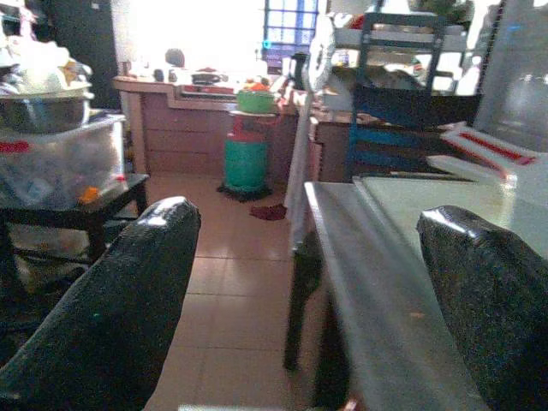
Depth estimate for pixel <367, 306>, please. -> 29.4 cm
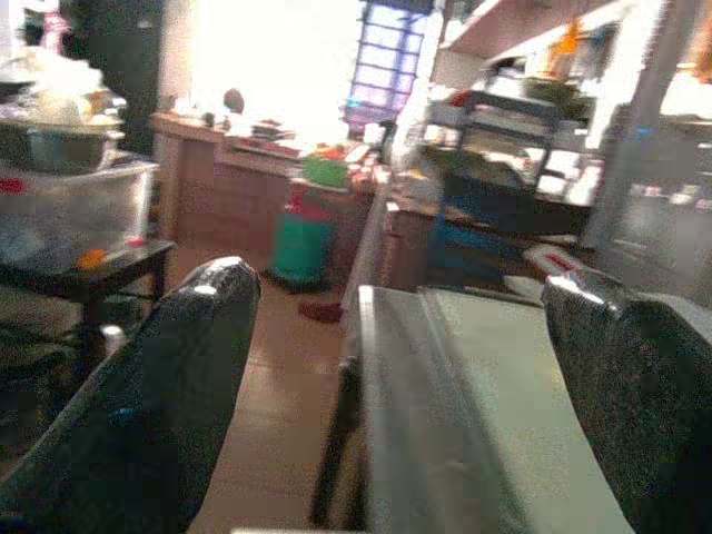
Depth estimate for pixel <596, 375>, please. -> 8.1 cm
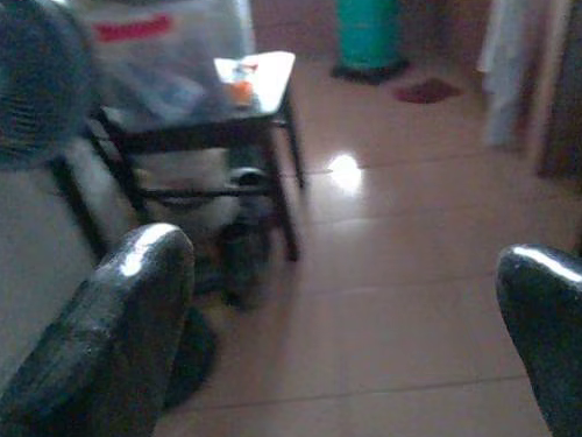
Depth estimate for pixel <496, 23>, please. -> 128.5 cm
